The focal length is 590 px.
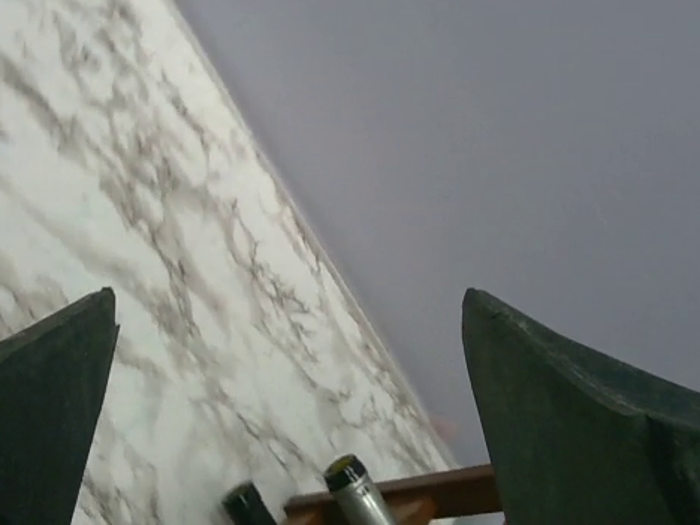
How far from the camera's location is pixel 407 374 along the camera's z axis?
768 millimetres

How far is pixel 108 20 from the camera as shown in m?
0.58

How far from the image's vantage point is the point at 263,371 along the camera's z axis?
577 mm

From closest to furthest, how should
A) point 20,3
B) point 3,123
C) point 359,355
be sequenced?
point 3,123 < point 20,3 < point 359,355

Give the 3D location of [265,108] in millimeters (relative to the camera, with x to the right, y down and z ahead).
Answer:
(-102, -186, 694)

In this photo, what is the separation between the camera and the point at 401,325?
2.434ft

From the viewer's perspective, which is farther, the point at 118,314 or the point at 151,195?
the point at 151,195

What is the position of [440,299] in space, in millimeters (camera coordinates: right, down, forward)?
(105, 43, 704)

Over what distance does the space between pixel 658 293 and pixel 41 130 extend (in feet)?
1.96

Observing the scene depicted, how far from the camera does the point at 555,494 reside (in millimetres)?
97

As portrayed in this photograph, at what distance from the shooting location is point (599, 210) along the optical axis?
0.59 meters

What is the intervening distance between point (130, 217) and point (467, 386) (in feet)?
1.48

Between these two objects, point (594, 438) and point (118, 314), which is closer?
point (594, 438)

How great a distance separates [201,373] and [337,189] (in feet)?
0.93

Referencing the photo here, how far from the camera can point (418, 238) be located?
682 mm

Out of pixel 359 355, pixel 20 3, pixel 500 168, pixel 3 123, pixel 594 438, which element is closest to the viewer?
pixel 594 438

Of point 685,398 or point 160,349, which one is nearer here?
point 685,398

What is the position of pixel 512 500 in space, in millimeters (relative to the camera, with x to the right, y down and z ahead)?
(31, 46, 118)

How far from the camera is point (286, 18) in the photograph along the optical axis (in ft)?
2.08

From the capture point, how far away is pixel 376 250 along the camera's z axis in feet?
2.34

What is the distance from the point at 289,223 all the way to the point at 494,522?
0.46 m

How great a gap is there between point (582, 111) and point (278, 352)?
37.5 centimetres

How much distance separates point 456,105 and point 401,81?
0.06m
